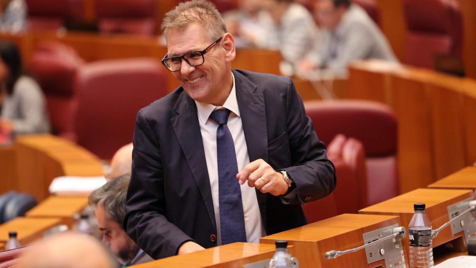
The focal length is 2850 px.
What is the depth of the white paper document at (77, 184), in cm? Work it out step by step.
Opposite edges: (49, 184), (104, 184)
Physical span across the line of sight ≈ 17.5 cm
Span in pixels = 104 - 49 = 55 px
Depth = focal length × physical span / span in pixels = 2850 × 17.5 / 55 = 906.8 cm
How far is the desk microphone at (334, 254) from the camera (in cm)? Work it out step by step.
Opposite edges: (324, 254), (405, 230)
Physical span across the line of sight ≈ 23.0 cm
Span in pixels = √((405 - 324)² + (254 - 230)²) = 84 px
Depth = focal length × physical span / span in pixels = 2850 × 23.0 / 84 = 780.4 cm
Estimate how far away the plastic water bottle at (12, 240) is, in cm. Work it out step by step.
Opposite edges: (12, 231), (12, 249)
Physical span across the line of sight ≈ 5.4 cm
Span in pixels = 249 - 231 = 18 px
Depth = focal length × physical span / span in pixels = 2850 × 5.4 / 18 = 855.0 cm
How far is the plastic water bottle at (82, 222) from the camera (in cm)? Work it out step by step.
Opposite edges: (84, 213), (84, 233)
Physical span across the line of sight ≈ 6.1 cm
Span in pixels = 233 - 213 = 20 px
Depth = focal length × physical span / span in pixels = 2850 × 6.1 / 20 = 869.2 cm
